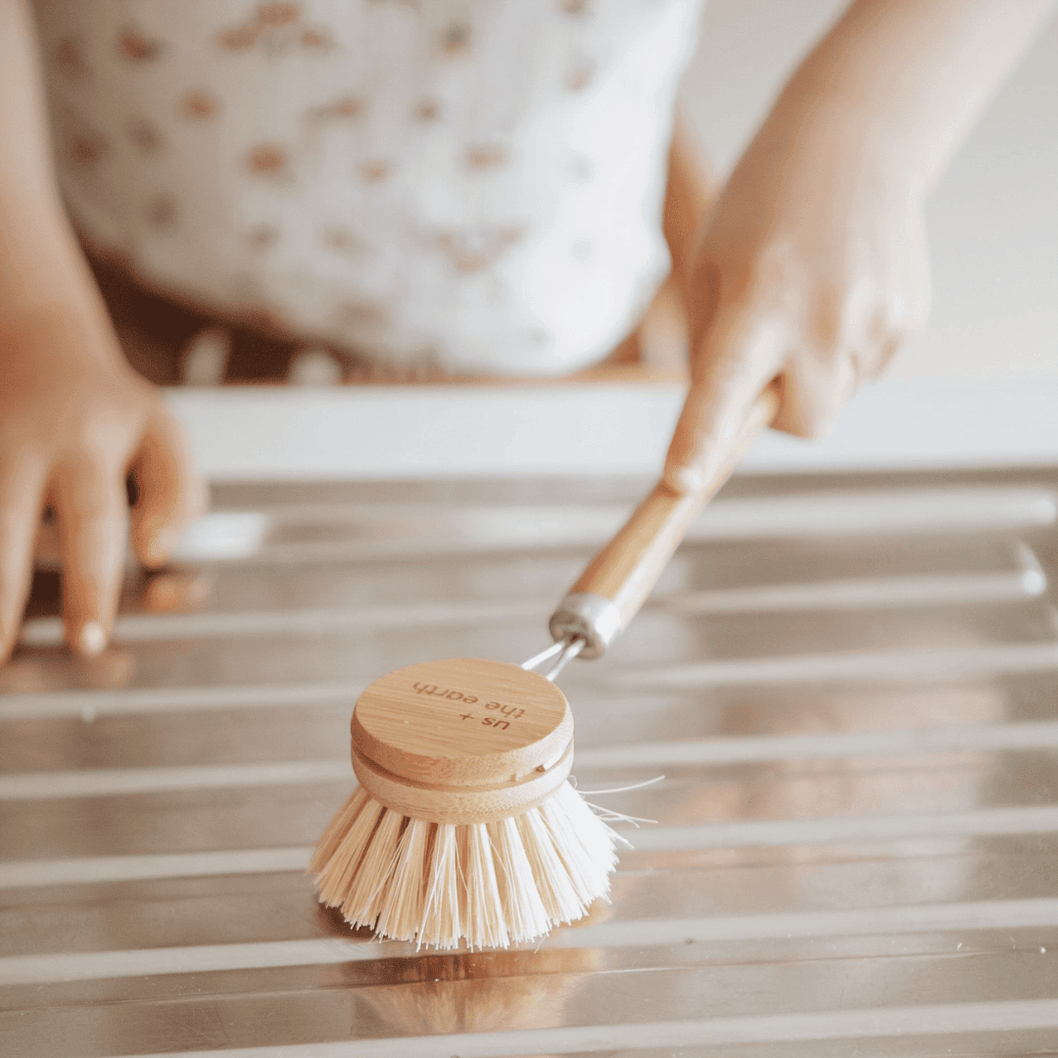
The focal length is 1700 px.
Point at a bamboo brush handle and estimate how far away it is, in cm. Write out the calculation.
Position in the image: (646, 548)
Edges: (558, 639), (777, 392)
Size in the image = √((777 − 558)² + (639 − 392)²) = 330 px
Actual size ≈ 8.8 cm
Depth = focal length × actual size ÷ size in the image = 1700 × 8.8 ÷ 330 = 45.3 cm
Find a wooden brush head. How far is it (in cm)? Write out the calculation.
Position in the image: (461, 741)
Edges: (354, 741), (571, 739)
Size in the image = √((571 − 354)² + (741 − 739)²) = 217 px
Actual size ≈ 5.2 cm
Depth = focal length × actual size ÷ size in the image = 1700 × 5.2 ÷ 217 = 40.7 cm
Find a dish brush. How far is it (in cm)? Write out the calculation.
Position in the image: (492, 767)
Edges: (382, 937), (767, 391)
Size in the image = √((767 − 382)² + (937 − 391)²) = 668 px
Actual size ≈ 16.3 cm
Depth = focal length × actual size ÷ size in the image = 1700 × 16.3 ÷ 668 = 41.5 cm
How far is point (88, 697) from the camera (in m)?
0.504
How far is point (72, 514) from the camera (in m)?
0.562
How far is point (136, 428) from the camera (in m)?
0.603
